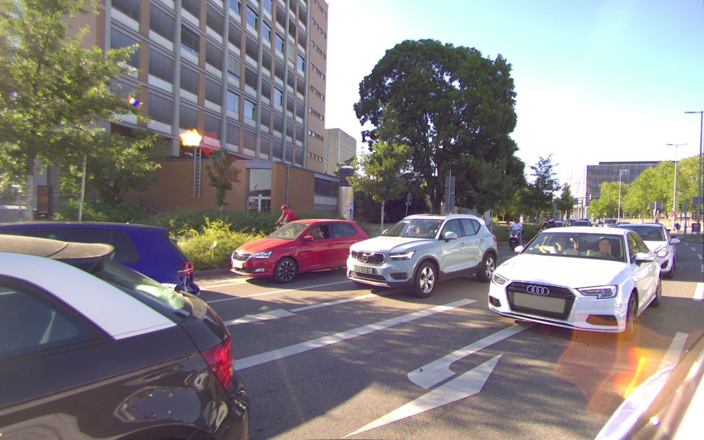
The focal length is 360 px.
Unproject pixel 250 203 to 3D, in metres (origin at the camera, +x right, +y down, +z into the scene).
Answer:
(-7.59, -0.92, 28.69)

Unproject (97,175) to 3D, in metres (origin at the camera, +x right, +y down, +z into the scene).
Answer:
(-17.17, -2.64, 25.03)

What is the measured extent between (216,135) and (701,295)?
39160mm

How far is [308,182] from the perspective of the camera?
1256 inches

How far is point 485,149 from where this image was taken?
3227 cm

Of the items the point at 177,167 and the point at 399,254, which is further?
the point at 177,167

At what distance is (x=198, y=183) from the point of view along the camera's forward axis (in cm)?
2841

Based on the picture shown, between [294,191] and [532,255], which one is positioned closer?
[532,255]

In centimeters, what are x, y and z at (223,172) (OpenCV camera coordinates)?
(-736, -245, 2160)

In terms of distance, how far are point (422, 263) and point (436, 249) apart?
519mm

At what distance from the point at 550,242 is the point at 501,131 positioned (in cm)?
2724

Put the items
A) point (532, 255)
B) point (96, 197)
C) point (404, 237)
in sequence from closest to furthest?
point (532, 255)
point (404, 237)
point (96, 197)

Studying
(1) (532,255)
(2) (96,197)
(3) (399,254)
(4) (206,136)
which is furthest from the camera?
(4) (206,136)

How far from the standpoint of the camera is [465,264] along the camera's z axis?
8.11 m

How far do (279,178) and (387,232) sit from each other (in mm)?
20192

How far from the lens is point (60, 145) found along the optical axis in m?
8.30

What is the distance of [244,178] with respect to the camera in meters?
27.8

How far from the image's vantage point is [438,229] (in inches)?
308

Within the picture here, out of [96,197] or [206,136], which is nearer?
[96,197]

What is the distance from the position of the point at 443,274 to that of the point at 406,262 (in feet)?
3.86

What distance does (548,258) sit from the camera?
5333mm

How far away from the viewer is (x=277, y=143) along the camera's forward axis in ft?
168

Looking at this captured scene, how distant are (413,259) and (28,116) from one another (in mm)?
8437
